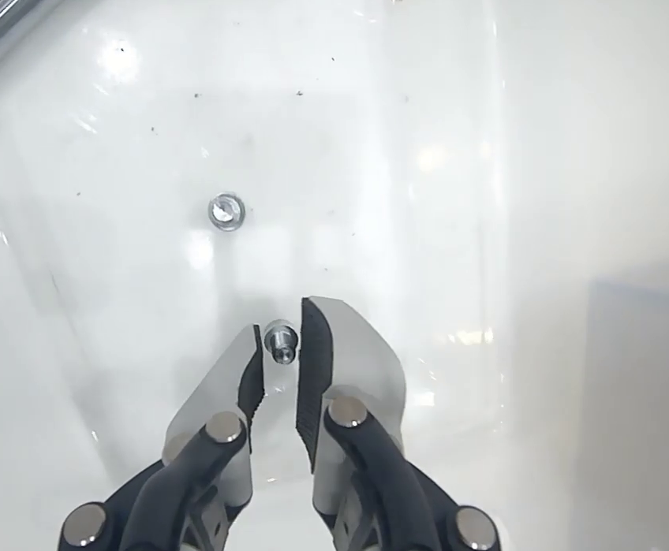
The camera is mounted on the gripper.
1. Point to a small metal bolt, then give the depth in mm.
(x=280, y=348), 116 mm
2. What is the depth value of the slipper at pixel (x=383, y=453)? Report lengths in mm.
no slipper in this image
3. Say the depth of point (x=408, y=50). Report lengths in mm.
137 mm
